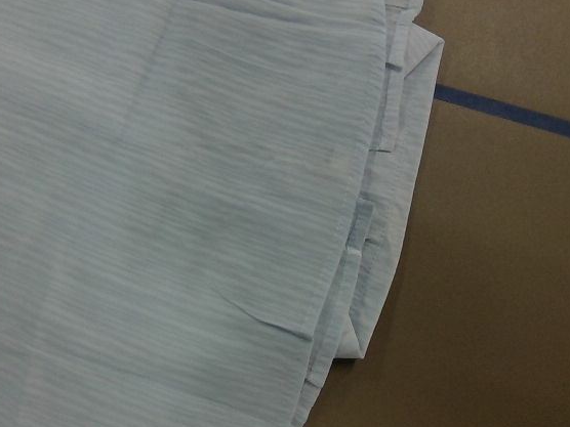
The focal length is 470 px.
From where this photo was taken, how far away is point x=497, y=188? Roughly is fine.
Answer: 28 cm
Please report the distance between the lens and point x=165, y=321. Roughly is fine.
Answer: 28 cm
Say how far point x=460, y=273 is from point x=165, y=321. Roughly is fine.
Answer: 18 cm
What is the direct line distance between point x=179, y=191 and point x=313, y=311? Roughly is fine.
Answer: 11 cm
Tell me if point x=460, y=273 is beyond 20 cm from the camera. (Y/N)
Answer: Y
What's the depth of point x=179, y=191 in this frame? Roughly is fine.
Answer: 29 cm
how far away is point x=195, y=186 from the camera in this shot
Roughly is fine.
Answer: 29 cm
